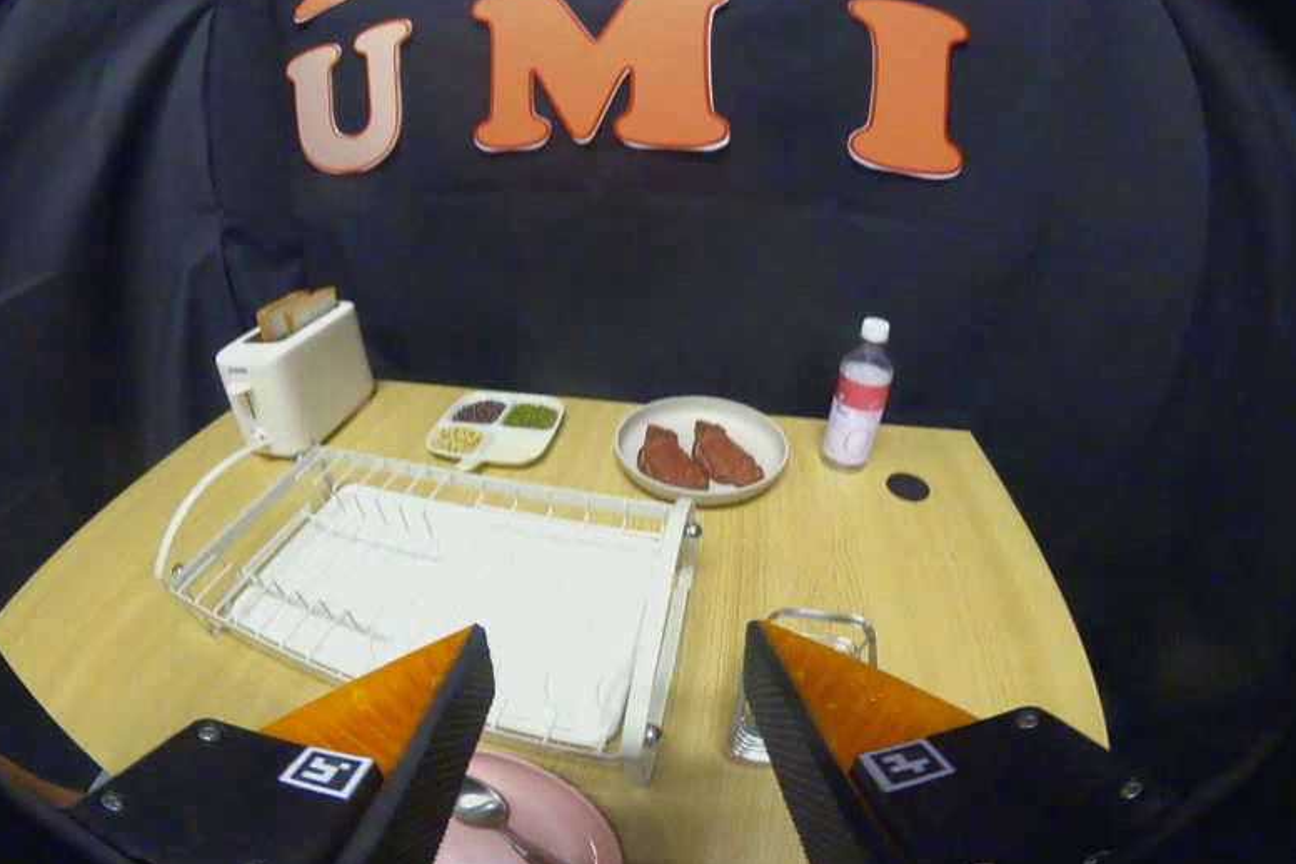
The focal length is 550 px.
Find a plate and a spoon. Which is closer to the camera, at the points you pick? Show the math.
Plate: at (674, 411), depth ≈ 68.4 cm
Spoon: at (482, 806), depth ≈ 24.1 cm
Depths: 24.1 < 68.4
Closer: spoon
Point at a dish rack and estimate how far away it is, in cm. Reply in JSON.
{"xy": [386, 552], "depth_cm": 45.9}
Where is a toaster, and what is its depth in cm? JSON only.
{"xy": [297, 381], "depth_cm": 57.5}
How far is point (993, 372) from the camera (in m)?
0.633
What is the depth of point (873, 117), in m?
0.510
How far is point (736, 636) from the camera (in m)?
0.386
